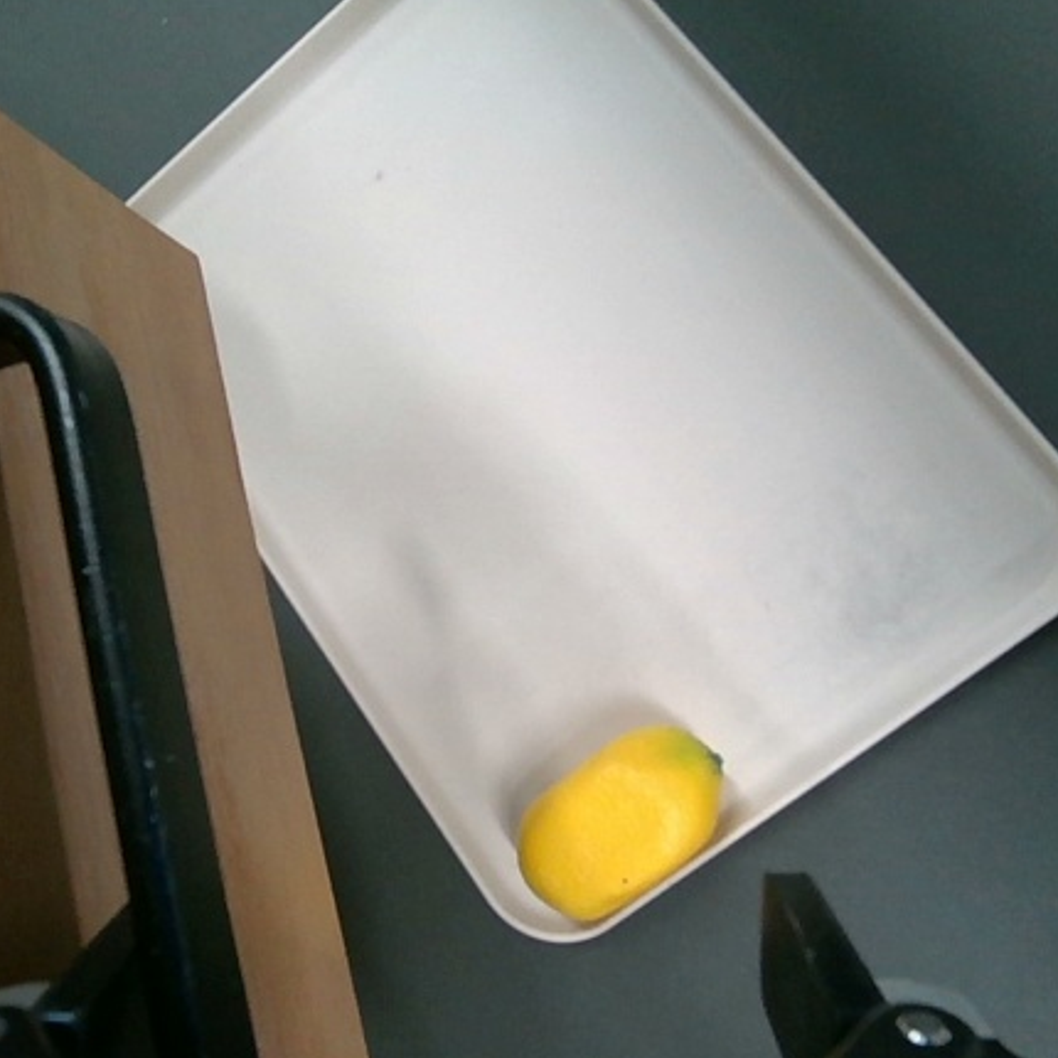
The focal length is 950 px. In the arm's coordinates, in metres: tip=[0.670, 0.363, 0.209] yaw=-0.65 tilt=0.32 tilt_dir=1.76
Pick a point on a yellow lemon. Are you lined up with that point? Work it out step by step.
Yellow lemon: at (633, 810)
Where the gripper would land: (636, 753)
Error right in the picture ≈ -0.001 m
Error up in the picture ≈ -0.018 m
Picture right, in the arm's axes = (cos(yaw), sin(yaw)) = (cos(-0.65), sin(-0.65)) = (0.796, -0.605)
Picture up, in the arm's axes = (-sin(yaw), cos(yaw)) = (0.605, 0.796)
Move = error right * picture right + error up * picture up = -0.001 * (0.796, -0.605) + (-0.018) * (0.605, 0.796) = (-0.012, -0.014) m
Target = tip + move = (0.670, 0.363) + (-0.012, -0.014) = (0.658, 0.349) m
Length of the move = sqrt((-0.012)^2 + (-0.014)^2) = 0.018 m
Lined up (within 0.02 m)? 0.018 < 0.02, so yes
